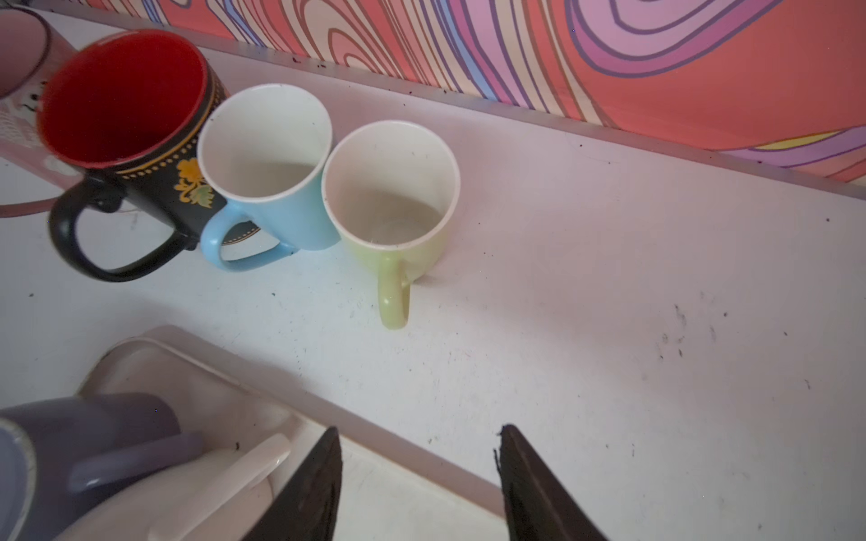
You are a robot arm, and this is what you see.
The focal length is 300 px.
Prompt: From the cream glazed ceramic mug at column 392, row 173, is the curved handle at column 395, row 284 down or up in the frame?
Response: Down

Prompt: Answer left or right: which side of the hand is the cream glazed ceramic mug on in the photo?
Response: Left

